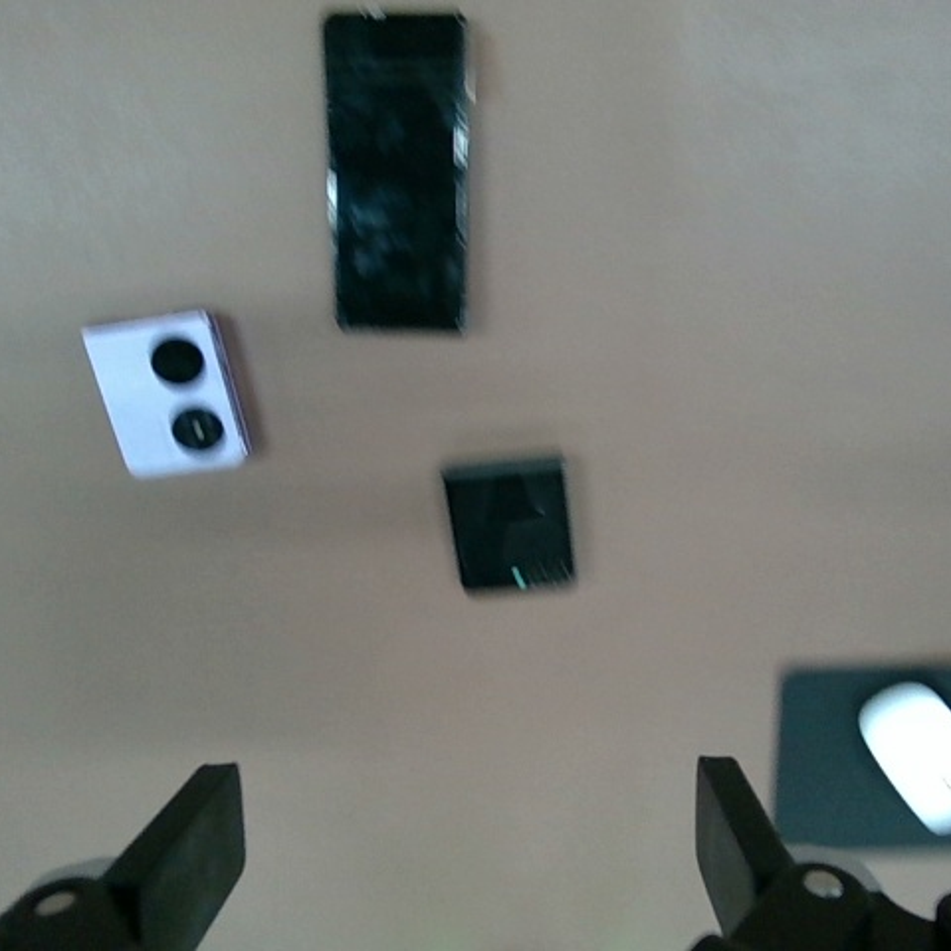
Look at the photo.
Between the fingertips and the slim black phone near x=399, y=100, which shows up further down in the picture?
The fingertips are further down in the picture.
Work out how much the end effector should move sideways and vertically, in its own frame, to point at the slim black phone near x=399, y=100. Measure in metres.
Move 0.052 m left and 0.236 m up.
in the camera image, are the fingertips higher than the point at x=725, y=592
No.
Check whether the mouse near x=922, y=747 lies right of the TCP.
Yes
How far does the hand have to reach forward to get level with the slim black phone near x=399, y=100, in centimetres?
Estimated 24.3 cm.
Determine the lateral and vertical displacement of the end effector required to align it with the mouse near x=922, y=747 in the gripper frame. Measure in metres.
Shift 0.267 m right and 0.135 m down.
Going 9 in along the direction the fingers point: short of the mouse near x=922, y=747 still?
Yes
